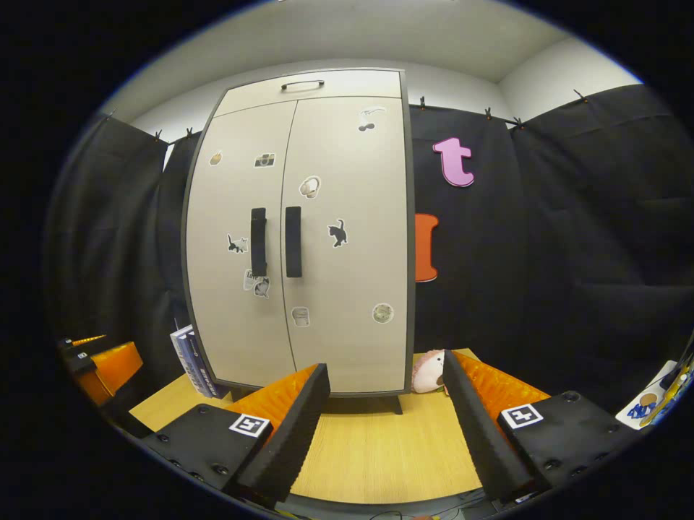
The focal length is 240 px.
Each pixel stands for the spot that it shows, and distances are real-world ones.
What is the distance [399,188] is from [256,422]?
1.557ft

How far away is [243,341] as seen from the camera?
1.729 ft

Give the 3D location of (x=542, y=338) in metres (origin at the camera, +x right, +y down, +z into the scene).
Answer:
(0.871, 0.408, 0.711)

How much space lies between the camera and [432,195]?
1.030 meters

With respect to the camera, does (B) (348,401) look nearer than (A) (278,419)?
No

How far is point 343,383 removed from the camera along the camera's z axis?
50.3 centimetres

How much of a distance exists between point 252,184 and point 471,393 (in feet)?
1.865

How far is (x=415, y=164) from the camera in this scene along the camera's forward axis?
3.346ft

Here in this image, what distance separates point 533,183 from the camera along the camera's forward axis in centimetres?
79.6

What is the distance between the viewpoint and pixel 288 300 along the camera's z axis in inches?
19.39

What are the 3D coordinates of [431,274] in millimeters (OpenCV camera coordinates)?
(397, 79, 1040)

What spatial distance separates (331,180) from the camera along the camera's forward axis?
461mm

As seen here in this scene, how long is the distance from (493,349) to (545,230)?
778 mm

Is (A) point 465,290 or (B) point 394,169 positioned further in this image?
(A) point 465,290

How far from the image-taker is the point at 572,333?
0.553 m

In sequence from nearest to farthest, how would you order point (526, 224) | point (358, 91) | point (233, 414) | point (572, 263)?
point (233, 414)
point (358, 91)
point (572, 263)
point (526, 224)

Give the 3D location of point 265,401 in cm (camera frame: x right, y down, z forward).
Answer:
(-4.6, 8.3, 9.5)

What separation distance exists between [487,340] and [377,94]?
135.8 centimetres

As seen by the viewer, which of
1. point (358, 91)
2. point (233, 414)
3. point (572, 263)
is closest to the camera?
point (233, 414)

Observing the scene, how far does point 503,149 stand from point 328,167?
1140 mm

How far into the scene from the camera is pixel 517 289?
2.956ft

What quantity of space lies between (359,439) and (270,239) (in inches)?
24.75

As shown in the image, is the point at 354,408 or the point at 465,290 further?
the point at 465,290
